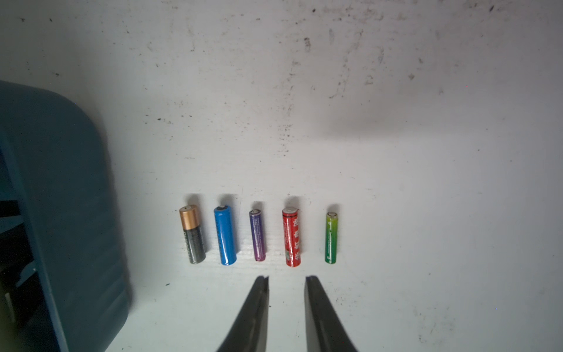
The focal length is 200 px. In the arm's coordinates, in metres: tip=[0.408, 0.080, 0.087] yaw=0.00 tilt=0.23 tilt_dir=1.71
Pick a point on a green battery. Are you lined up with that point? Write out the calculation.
Green battery: pixel (331, 215)
Spot straight below the gripper: (285, 221)
Error right in the image ≈ 0.039 m
Error up in the image ≈ 0.002 m
Image right, in the arm's axes = (cos(yaw), sin(yaw)) = (cos(0.00), sin(0.00)) = (1.000, 0.000)
Image up, in the arm's axes = (-sin(yaw), cos(yaw)) = (0.000, 1.000)
Move = error right × image right + error up × image up = 0.039 × (1.000, 0.000) + 0.002 × (0.000, 1.000) = (0.039, 0.002) m
New position = tip + move = (0.408, 0.080) + (0.039, 0.002) = (0.447, 0.082) m
Distance to move = √(0.039² + 0.002²) = 0.039 m
Lined up (within 0.02 m)? 0.039 ≥ 0.02, so no
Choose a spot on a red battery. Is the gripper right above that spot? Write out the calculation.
Red battery: pixel (290, 211)
Spot straight below the gripper: (285, 221)
Error right in the image ≈ 0.004 m
Error up in the image ≈ 0.007 m
Image right, in the arm's axes = (cos(yaw), sin(yaw)) = (cos(0.00), sin(0.00)) = (1.000, 0.000)
Image up, in the arm's axes = (-sin(yaw), cos(yaw)) = (0.000, 1.000)
Move = error right × image right + error up × image up = 0.004 × (1.000, 0.000) + 0.007 × (0.000, 1.000) = (0.004, 0.007) m
New position = tip + move = (0.408, 0.080) + (0.004, 0.007) = (0.412, 0.087) m
Distance to move = √(0.004² + 0.007²) = 0.008 m
Lined up (within 0.02 m)? 0.008 < 0.02, so yes
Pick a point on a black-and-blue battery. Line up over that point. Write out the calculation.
Black-and-blue battery: pixel (223, 218)
Spot straight below the gripper: (285, 221)
Error right in the image ≈ -0.051 m
Error up in the image ≈ 0.001 m
Image right, in the arm's axes = (cos(yaw), sin(yaw)) = (cos(0.00), sin(0.00)) = (1.000, 0.000)
Image up, in the arm's axes = (-sin(yaw), cos(yaw)) = (0.000, 1.000)
Move = error right × image right + error up × image up = -0.051 × (1.000, 0.000) + 0.001 × (0.000, 1.000) = (-0.051, 0.001) m
New position = tip + move = (0.408, 0.080) + (-0.051, 0.001) = (0.357, 0.081) m
Distance to move = √((-0.051)² + 0.001²) = 0.051 m
Lined up before moving (within 0.02 m)? 0.051 ≥ 0.02, so no
